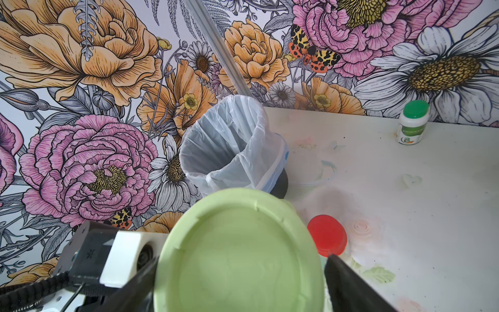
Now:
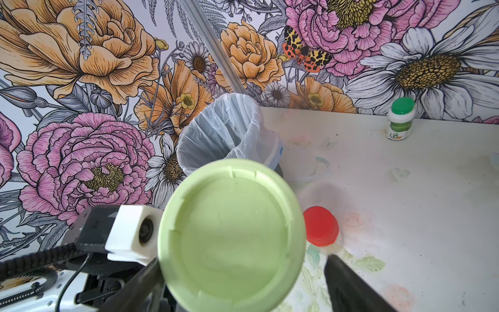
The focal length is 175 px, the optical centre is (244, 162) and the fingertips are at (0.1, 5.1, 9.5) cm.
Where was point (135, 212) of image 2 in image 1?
[133, 241]
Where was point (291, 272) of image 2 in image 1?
out of view
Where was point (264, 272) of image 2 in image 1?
out of view
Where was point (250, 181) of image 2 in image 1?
[260, 218]
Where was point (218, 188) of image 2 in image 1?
[225, 220]
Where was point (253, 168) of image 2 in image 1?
[263, 203]
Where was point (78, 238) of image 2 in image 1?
[72, 267]
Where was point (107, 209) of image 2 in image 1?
[103, 235]
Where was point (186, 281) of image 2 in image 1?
out of view
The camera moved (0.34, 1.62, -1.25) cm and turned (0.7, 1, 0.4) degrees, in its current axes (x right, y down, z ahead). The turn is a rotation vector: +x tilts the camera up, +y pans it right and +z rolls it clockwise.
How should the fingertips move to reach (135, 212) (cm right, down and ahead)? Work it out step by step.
In image 1: (133, 241)
Lens distortion: small
Corrected for the turn = (133, 241) rotated by (-0.7, -1, -0.4) degrees = (129, 245)
Disparity in y = 245 - 212 = 33 px
Pixels from centre = 245 - 162 = 83 px
Depth = (focal length * move down - pixels from centre * move ahead) / disparity = (175 * 1.62 - 83 * (-1.25)) / 33 = (283.5 - (-103.75)) / 33 = 387.25 / 33 = 11.7 cm
Right of the camera ~ -7.3 cm
Down from the camera ~ 3.1 cm
From the fingertips = (right, down, depth) - fingertips = (-7.3, 3.1, 11.7) - (0.1, 5.1, 9.5) = (-7.4, -2.0, 2.2) cm
Between the fingers? no
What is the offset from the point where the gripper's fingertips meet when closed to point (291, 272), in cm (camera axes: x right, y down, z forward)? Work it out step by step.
In image 1: out of view, so can't triangulate
Estimated depth ~ 8.2 cm
Right of the camera ~ 2.2 cm
Down from the camera ~ 4.8 cm
From the fingertips = (right, down, depth) - fingertips = (2.2, 4.8, 8.2) - (0.1, 5.1, 9.5) = (2.1, -0.3, -1.3) cm
Between the fingers? maybe
